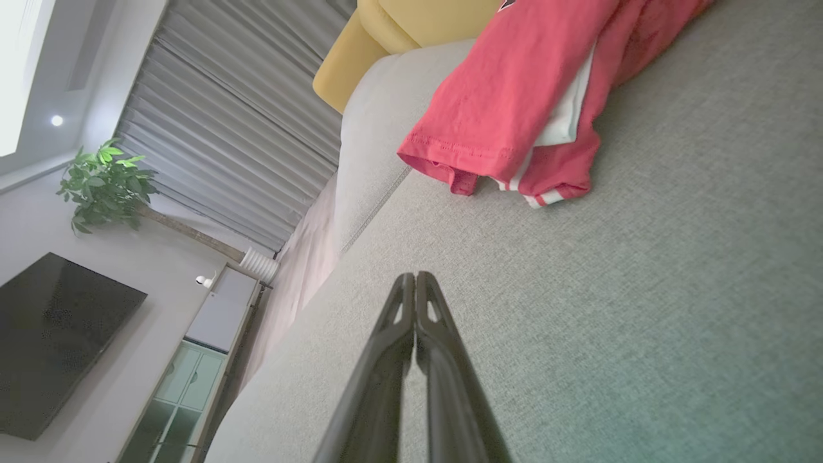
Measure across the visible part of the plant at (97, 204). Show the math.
Physical span ≈ 76.5 cm
Opposite edges: (83, 232), (125, 155)
Span in the image = √((125 − 83)² + (232 − 155)²) = 88 px
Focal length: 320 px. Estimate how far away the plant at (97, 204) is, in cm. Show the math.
Depth = focal length × physical span ÷ span in the image = 320 × 76.5 ÷ 88 = 278.2 cm
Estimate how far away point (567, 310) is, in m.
0.151
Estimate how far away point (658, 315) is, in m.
0.123
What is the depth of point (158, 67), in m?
2.935
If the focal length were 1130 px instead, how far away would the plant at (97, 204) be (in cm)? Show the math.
Depth = focal length × physical span ÷ span in the image = 1130 × 76.5 ÷ 88 = 982.3 cm
